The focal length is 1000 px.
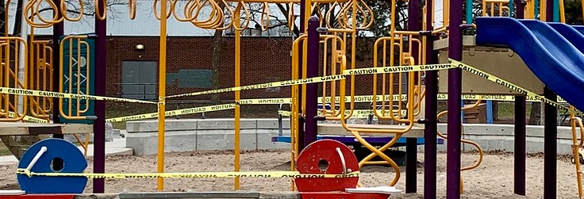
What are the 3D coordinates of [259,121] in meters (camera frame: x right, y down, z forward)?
(-0.61, 0.42, 18.82)

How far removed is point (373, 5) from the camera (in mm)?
29302

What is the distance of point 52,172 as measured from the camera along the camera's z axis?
6837mm

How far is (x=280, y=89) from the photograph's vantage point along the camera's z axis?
145 feet

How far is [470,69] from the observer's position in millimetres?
8423

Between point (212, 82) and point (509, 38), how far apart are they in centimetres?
3175

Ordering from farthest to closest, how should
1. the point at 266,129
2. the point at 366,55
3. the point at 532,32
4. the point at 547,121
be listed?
the point at 366,55 → the point at 266,129 → the point at 547,121 → the point at 532,32

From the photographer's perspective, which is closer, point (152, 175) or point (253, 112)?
point (152, 175)

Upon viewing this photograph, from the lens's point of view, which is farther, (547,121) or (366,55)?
(366,55)

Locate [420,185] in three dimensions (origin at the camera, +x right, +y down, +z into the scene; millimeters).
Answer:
(1649, 1095, 12746)

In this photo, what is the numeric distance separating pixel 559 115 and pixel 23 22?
13997 mm

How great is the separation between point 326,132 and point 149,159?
7.27 meters

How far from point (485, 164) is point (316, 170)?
29.1 feet

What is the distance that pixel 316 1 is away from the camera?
1033 cm

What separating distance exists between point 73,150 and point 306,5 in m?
3.64

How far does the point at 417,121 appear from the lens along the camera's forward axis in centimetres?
967

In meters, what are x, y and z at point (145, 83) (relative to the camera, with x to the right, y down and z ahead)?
(-6.10, -0.66, 41.61)

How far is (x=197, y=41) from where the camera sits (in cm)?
4129

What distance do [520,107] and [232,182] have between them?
12.4ft

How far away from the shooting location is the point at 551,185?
9.52 metres

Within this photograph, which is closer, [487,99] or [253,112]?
[487,99]

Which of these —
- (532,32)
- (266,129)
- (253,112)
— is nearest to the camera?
(532,32)

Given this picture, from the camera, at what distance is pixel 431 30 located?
924 centimetres
